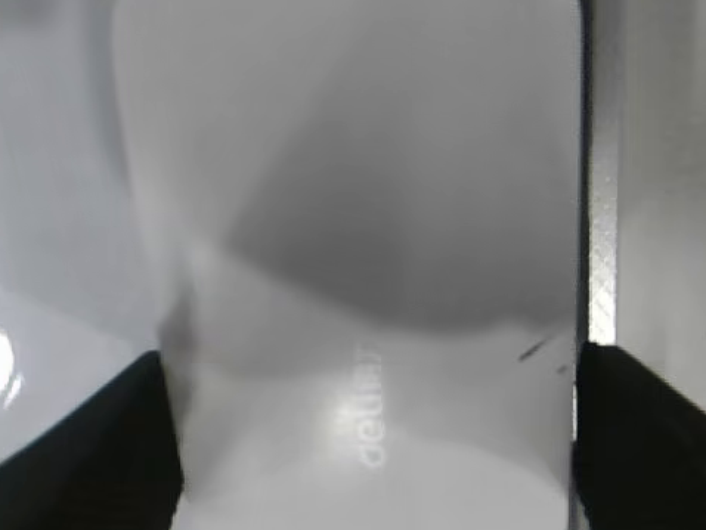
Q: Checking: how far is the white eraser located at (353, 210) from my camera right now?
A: About 9.7 centimeters.
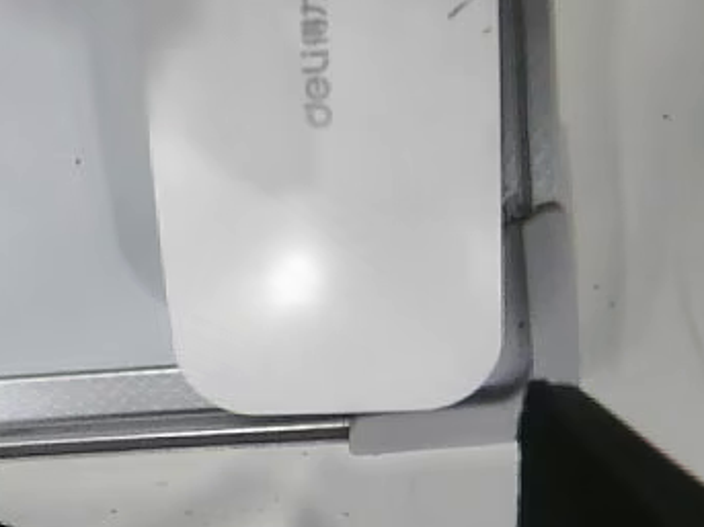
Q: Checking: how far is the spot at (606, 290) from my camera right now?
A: About 22.5 centimeters.
